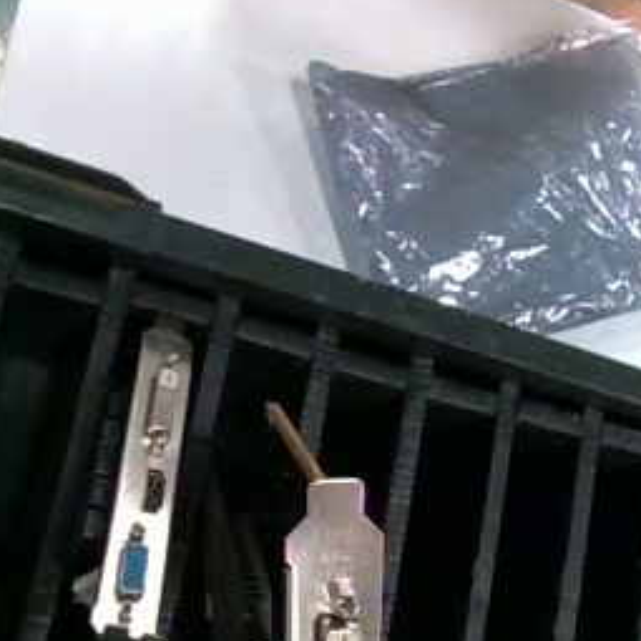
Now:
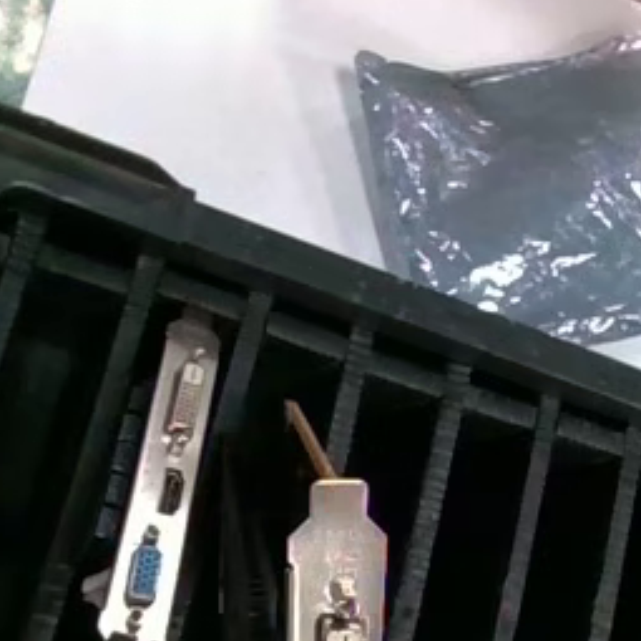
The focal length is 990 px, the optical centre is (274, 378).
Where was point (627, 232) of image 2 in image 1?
[576, 224]
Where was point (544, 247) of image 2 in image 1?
[498, 242]
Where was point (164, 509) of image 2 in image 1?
[148, 507]
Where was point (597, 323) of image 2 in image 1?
[552, 312]
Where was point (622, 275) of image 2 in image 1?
[574, 265]
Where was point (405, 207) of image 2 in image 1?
[363, 209]
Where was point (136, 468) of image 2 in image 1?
[119, 471]
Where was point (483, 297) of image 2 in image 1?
[443, 293]
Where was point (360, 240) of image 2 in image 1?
[321, 242]
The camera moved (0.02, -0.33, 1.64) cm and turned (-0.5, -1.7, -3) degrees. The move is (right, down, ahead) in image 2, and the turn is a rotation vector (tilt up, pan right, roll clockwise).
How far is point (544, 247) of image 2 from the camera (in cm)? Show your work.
In image 1: (498, 242)
Lens distortion: small
Corrected for the turn = (498, 242) rotated by (0.5, 1.7, 3) degrees = (536, 245)
Disparity in x = 536 − 544 = -8 px, too small to triangulate
Depth ≈ 50.4 cm
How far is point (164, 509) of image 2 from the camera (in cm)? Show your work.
In image 1: (148, 507)
Lens distortion: small
Corrected for the turn = (148, 507) rotated by (0.5, 1.7, 3) degrees = (172, 492)
Disparity in y = 492 − 509 = -17 px
Pixels from centre = 492 − 378 = 114 px
Depth = (focal length × move down − pixels from centre × move ahead) / disparity = (990 × (-0.33) − 114 × 1.64) / (-17) = (-326.7 − 186.96) / (-17) = -513.66 / (-17) = 30.2 cm
